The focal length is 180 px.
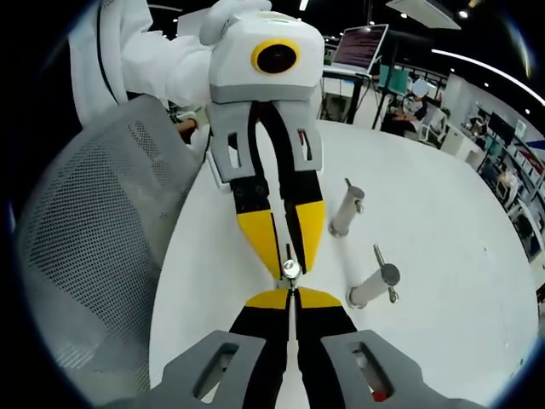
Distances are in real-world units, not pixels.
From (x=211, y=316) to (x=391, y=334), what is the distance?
0.181m

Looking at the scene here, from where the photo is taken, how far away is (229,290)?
158 millimetres

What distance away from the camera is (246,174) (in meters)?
0.109

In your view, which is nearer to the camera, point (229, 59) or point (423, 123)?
point (229, 59)

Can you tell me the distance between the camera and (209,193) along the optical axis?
247 mm

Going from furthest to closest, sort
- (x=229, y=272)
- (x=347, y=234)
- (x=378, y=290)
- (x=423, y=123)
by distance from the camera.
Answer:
(x=423, y=123) → (x=347, y=234) → (x=229, y=272) → (x=378, y=290)

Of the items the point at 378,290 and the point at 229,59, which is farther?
the point at 378,290

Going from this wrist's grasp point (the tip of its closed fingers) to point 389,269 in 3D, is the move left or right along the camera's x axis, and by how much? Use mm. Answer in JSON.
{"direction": "right", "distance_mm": 76}

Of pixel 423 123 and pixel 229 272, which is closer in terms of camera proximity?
pixel 229 272

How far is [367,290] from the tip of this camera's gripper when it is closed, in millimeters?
68

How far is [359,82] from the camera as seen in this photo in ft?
1.959

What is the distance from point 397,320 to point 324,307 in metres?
0.135

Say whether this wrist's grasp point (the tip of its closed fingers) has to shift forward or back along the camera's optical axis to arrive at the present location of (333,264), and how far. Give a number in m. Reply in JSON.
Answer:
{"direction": "forward", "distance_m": 0.061}

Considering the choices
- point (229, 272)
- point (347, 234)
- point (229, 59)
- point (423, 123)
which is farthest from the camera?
point (423, 123)

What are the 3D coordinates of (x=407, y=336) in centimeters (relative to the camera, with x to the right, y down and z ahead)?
(13.4, 13.9, 12.2)

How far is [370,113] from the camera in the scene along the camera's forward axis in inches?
65.96

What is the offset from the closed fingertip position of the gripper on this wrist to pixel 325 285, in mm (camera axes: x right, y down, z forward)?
(39, 17, 44)

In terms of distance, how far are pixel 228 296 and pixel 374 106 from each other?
7.106 feet

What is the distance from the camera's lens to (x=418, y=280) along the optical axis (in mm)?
169

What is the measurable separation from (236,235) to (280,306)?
0.429ft

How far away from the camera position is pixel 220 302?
0.149 m

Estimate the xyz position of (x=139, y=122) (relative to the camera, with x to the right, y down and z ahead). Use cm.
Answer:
(-19.9, -11.9, 16.9)

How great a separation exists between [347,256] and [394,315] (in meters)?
0.093

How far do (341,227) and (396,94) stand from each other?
1.834 meters

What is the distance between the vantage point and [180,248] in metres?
0.183

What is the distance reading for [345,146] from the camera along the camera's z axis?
38.9cm

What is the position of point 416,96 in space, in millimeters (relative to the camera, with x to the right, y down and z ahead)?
(1601, -1340, 1399)
